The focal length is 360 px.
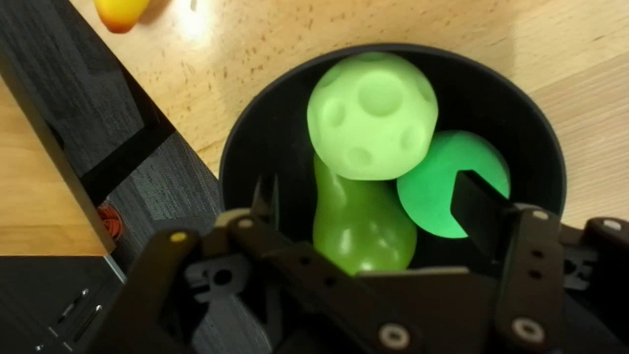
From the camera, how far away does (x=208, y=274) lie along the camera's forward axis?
0.341ft

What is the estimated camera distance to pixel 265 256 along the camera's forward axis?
0.093 metres

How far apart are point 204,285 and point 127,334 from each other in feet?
0.104

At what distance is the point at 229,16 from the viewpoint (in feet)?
0.728

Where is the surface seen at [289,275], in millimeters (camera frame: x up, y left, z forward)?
(-23, 6, 85)

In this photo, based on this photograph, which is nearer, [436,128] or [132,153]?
[436,128]

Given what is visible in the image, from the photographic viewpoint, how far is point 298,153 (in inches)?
9.82

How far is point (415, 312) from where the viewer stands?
8.2 cm

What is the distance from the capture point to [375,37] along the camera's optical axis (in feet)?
0.704

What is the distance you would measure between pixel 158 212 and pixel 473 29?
1533mm

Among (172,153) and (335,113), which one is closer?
(335,113)

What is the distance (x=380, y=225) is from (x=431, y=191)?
0.124 feet

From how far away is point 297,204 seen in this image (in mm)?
264

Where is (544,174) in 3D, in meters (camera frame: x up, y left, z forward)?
(0.002, -0.116, 0.183)

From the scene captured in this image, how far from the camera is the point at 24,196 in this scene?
0.581 meters

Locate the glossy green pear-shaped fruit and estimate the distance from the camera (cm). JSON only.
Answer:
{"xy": [364, 225], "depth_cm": 22.3}

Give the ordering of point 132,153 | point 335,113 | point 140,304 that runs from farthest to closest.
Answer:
1. point 132,153
2. point 335,113
3. point 140,304

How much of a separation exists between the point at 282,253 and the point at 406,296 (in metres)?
0.032
